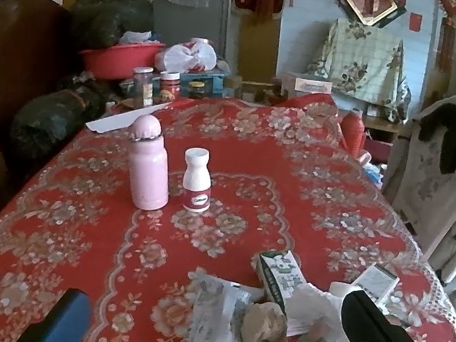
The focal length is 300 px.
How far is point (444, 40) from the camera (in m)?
2.178
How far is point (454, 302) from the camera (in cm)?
124.7
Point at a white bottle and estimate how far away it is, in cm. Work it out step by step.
Location: (196, 182)
Endpoints: (196, 148), (196, 212)
Apparent span = 212 − 148 = 64 px
True span ≈ 11.5 cm
Depth = focal length × true span / apparent span = 300 × 11.5 / 64 = 53.9 cm
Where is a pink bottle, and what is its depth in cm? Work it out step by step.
Location: (148, 164)
Endpoints: (129, 163), (167, 162)
Apparent span = √((167 − 129)² + (163 − 162)²) = 38 px
True span ≈ 6.5 cm
Depth = focal length × true span / apparent span = 300 × 6.5 / 38 = 51.3 cm
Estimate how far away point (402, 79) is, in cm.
241.7
